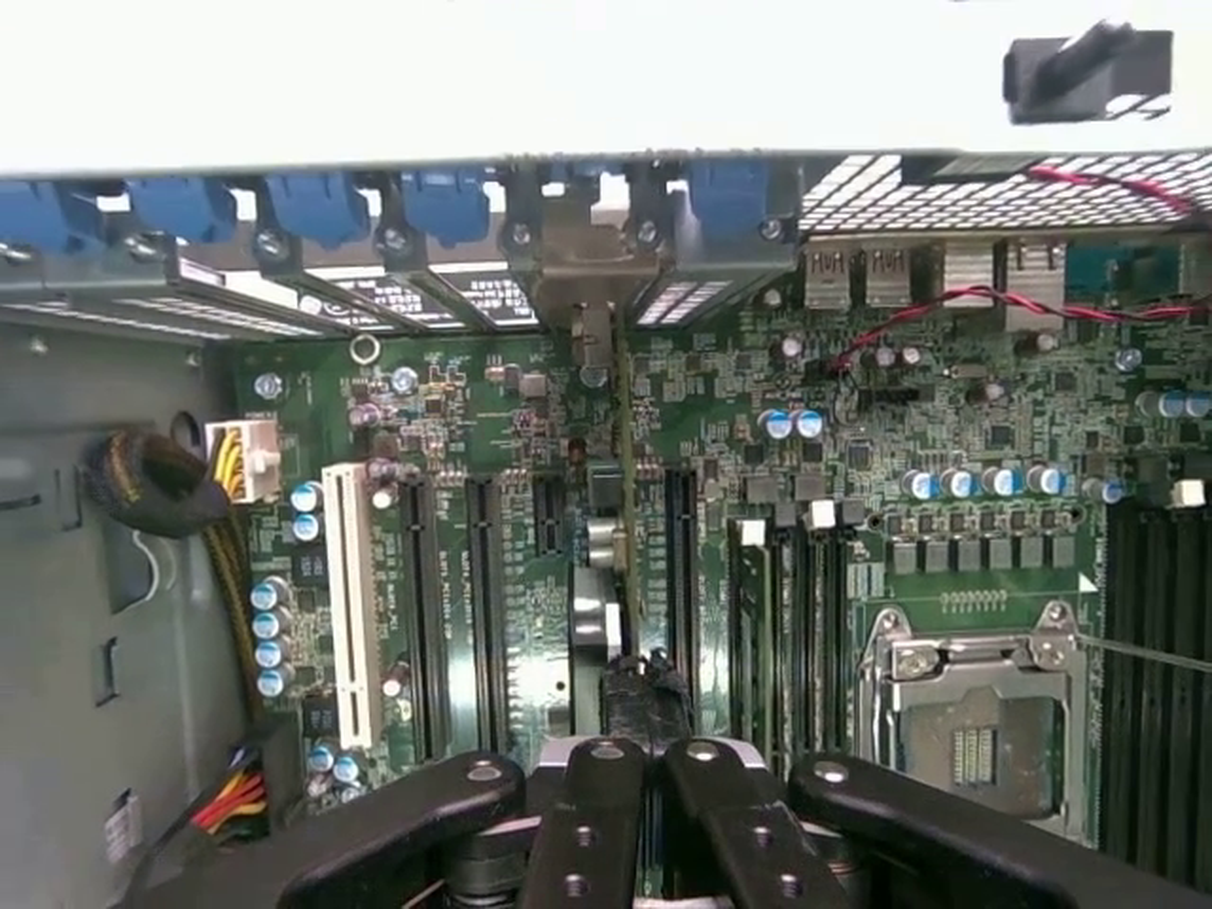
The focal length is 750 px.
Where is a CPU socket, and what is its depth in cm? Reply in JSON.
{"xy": [970, 711], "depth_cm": 24.2}
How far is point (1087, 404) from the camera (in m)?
0.237
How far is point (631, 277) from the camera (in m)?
0.129
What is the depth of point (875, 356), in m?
0.225
